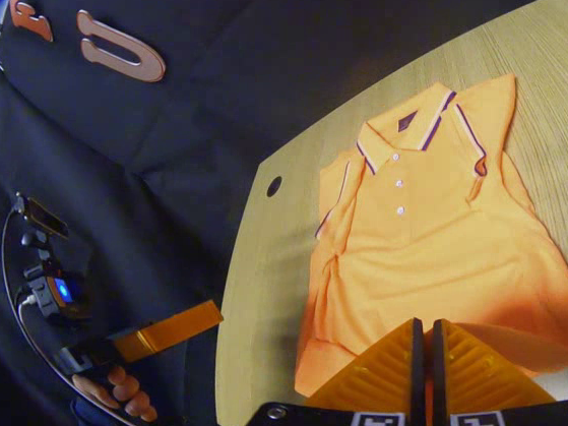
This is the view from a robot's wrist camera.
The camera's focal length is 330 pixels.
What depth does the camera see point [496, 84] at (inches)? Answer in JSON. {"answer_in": 11.5}
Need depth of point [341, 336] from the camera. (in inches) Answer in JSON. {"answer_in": 12.9}
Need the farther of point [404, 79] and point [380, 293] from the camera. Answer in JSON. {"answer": "point [404, 79]"}
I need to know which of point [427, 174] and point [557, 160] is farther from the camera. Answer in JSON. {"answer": "point [427, 174]"}
